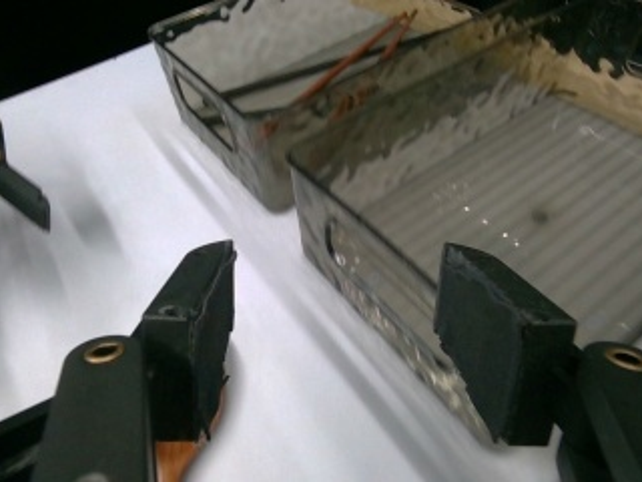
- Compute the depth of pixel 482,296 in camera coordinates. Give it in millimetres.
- ~84 millimetres.
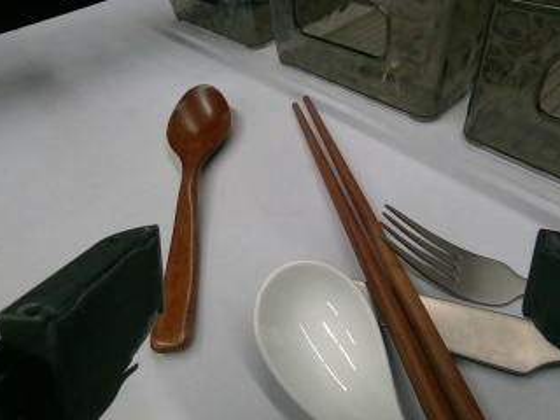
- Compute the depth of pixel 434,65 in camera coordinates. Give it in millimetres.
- ~204 millimetres.
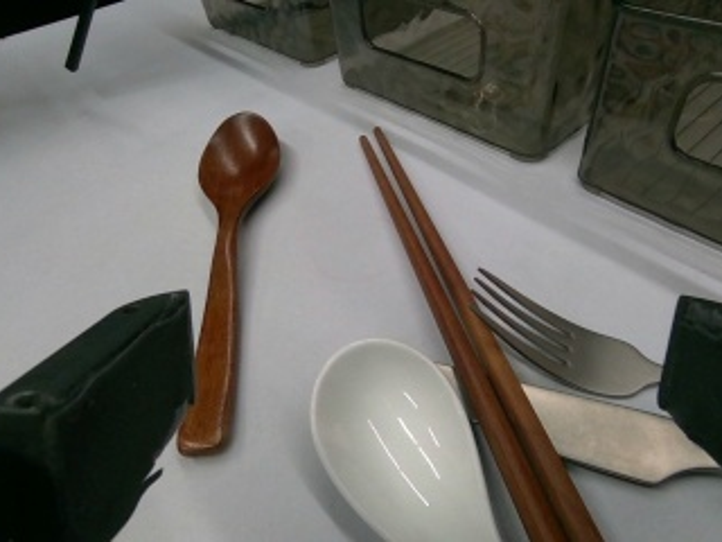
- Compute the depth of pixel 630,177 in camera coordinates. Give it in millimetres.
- ~195 millimetres.
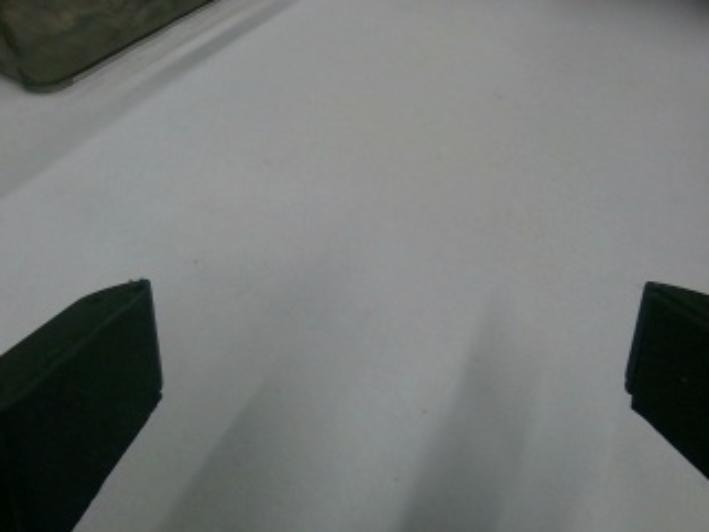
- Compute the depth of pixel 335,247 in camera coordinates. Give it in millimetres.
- ~162 millimetres.
